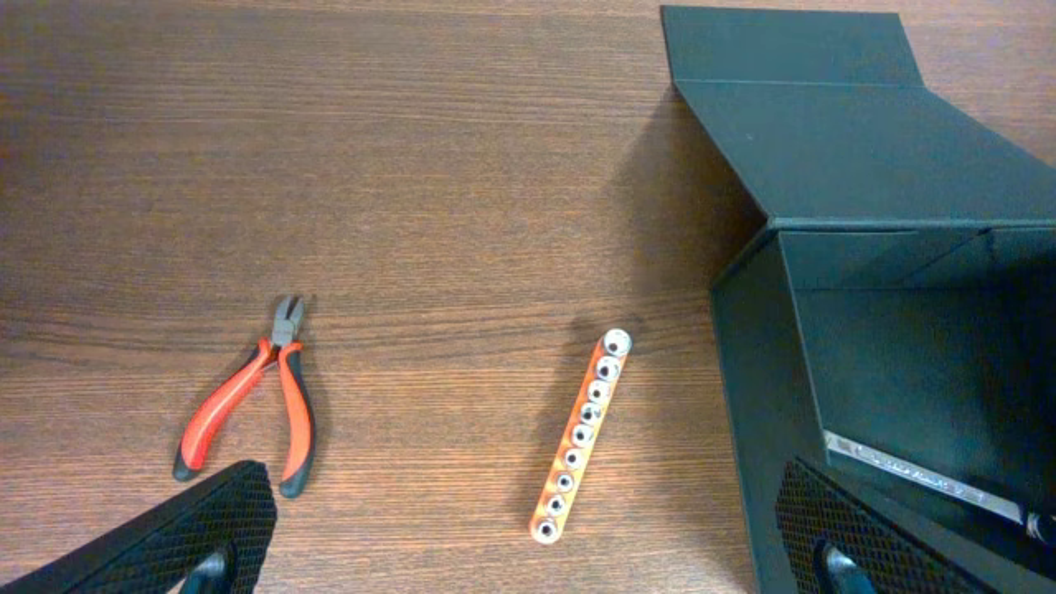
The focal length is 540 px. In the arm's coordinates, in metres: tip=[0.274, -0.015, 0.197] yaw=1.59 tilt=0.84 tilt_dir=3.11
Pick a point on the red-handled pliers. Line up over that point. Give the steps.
Red-handled pliers: at (281, 348)
Spot straight below the gripper: (505, 505)
Gap right in the image ≈ -0.127 m
Gap up in the image ≈ 0.079 m
Image right, in the arm's axes = (cos(yaw), sin(yaw)) = (cos(1.59), sin(1.59)) = (-0.019, 1.000)
Image up, in the arm's axes = (-sin(yaw), cos(yaw)) = (-1.000, -0.019)
Move = gap right × image right + gap up × image up = -0.127 × (-0.019, 1.000) + 0.079 × (-1.000, -0.019) = (-0.077, -0.129) m
Target = tip + move = (0.274, -0.015) + (-0.077, -0.129) = (0.197, -0.144) m
Distance to move = √((-0.077)² + (-0.129)²) = 0.150 m
Lined up already (within 0.02 m)? 0.150 ≥ 0.02, so no
